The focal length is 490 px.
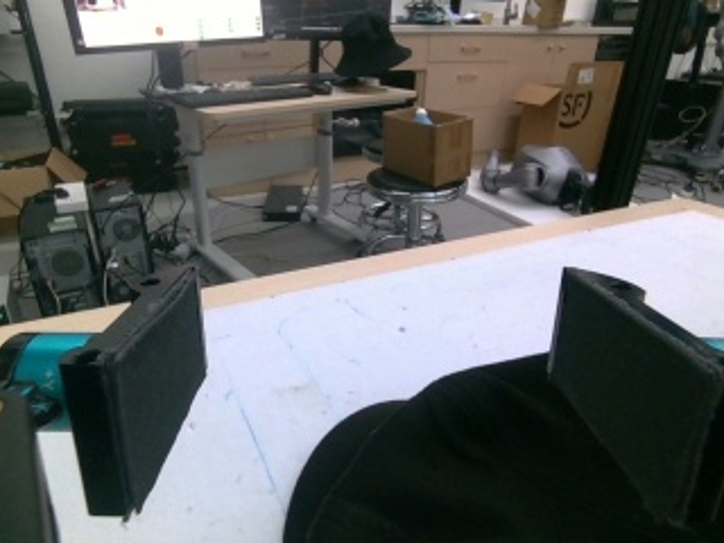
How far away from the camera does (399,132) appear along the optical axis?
5.006 feet

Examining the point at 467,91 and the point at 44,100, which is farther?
the point at 467,91

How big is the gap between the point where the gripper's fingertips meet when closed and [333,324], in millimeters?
305

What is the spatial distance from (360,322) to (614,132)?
1408 millimetres

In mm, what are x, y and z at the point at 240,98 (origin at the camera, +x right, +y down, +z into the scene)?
(-368, -525, 1466)

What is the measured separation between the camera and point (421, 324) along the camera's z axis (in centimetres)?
42.0

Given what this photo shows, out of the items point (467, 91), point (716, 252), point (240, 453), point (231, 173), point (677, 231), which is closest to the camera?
point (240, 453)

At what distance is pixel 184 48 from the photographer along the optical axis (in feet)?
5.10

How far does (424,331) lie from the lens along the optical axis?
411 mm

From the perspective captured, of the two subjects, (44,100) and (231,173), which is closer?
(231,173)

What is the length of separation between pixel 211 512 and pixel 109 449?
218 millimetres

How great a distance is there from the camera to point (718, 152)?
3256mm

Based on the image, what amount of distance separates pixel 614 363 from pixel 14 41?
10.861 ft

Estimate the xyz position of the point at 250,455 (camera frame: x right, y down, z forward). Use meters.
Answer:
(-0.067, 0.109, 0.287)

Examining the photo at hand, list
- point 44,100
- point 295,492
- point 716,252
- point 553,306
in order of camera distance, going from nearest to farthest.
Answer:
point 295,492 < point 553,306 < point 716,252 < point 44,100

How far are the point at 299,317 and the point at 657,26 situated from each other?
4.693ft

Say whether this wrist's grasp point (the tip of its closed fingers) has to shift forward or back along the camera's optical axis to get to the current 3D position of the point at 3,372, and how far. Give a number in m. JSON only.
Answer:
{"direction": "back", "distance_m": 0.042}

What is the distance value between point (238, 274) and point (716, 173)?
2.98 metres

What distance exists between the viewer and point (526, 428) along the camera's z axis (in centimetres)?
22.9

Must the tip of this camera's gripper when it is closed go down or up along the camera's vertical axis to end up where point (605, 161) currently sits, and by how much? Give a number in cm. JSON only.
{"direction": "up", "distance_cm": 34.6}

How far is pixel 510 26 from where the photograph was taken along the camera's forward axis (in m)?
3.12

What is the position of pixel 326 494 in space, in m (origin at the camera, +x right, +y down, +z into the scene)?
(-0.018, 0.113, 0.247)

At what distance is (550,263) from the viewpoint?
1.741ft

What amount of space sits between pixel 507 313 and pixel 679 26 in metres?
1.36

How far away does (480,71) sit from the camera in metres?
3.10

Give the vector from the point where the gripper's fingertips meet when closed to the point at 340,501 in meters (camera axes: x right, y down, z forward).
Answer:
(-0.013, 0.105, 0.125)

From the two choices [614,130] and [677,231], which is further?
[614,130]
